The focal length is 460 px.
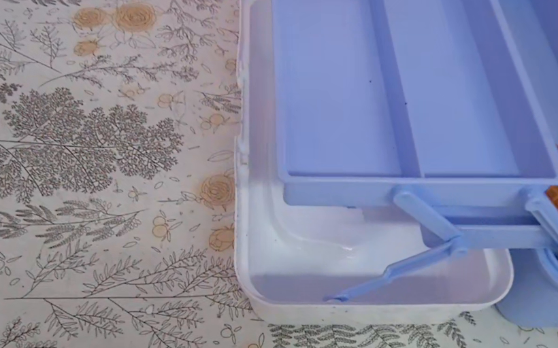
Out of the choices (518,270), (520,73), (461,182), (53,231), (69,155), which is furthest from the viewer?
(69,155)

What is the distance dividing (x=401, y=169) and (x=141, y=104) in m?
0.250

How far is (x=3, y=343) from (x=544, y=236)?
1.021 ft

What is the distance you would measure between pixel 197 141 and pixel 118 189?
2.80 inches

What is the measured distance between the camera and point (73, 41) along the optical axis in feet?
1.409

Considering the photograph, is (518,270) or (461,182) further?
(518,270)

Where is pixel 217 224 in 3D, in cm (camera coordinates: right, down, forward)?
(-4.5, 3.6, 32.8)

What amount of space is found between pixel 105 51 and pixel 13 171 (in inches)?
5.25

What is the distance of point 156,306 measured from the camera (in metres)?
0.289

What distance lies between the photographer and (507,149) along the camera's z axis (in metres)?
0.229

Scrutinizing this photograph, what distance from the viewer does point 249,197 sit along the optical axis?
28.4 centimetres

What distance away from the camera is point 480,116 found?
0.242 meters

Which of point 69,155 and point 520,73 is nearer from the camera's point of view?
point 520,73

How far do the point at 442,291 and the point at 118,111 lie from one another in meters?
0.282

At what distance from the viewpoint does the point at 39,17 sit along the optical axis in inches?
17.55

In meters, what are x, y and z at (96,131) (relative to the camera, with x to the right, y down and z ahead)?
(-0.145, -0.029, 0.372)

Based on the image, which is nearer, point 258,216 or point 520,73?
point 520,73

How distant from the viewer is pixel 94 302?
0.288m

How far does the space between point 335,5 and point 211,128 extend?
0.141 m

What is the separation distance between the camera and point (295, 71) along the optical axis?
25.5 cm

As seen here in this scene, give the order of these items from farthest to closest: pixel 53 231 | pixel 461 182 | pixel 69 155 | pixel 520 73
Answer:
pixel 69 155 → pixel 53 231 → pixel 520 73 → pixel 461 182

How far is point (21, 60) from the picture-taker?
0.412m

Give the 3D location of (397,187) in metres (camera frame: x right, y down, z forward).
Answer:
(0.051, 0.007, 0.197)
